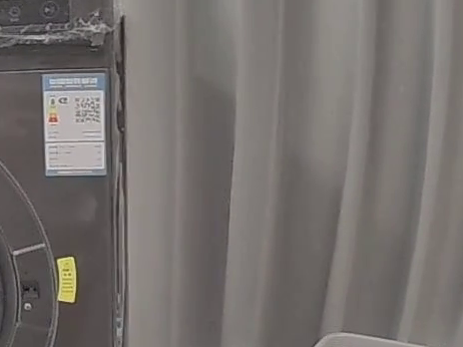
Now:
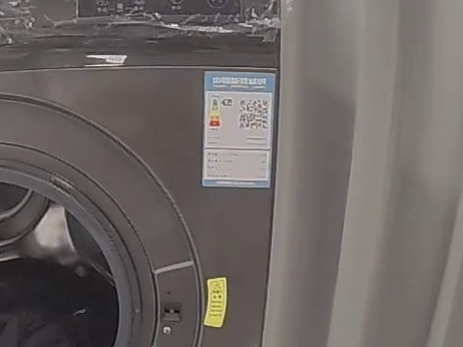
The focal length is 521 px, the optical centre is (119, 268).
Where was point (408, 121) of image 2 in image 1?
[294, 113]
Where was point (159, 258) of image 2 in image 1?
[16, 241]
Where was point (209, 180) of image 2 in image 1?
[52, 170]
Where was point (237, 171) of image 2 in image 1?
[75, 161]
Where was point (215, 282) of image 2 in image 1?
[65, 261]
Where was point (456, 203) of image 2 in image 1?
[342, 188]
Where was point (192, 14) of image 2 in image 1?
[27, 25]
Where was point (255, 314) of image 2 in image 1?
[109, 291]
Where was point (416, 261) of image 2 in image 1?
[307, 245]
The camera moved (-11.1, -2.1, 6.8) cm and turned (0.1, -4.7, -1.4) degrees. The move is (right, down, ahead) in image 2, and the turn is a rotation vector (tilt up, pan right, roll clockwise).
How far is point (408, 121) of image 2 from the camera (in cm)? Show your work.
Match in image 1: (294, 113)
Lens distortion: too large to triangulate
Depth by eye ≈ 89.4 cm
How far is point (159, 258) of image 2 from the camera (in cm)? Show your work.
Match in image 1: (16, 241)
Lens distortion: small
Without the rotation = (16, 241) rotated by (-0.1, 4.7, 1.4) degrees = (60, 240)
Disparity in x = 60 − 159 = -99 px
Pixels from centre = 60 − 119 = -59 px
Depth = (focal length × move right − pixels from centre × move ahead) ÷ disparity = (521 × (-11.1) − (-59) × 6.8) ÷ (-99) = (-5783.1 − (-401.2)) ÷ (-99) = -5381.9 ÷ (-99) = 54.4 cm
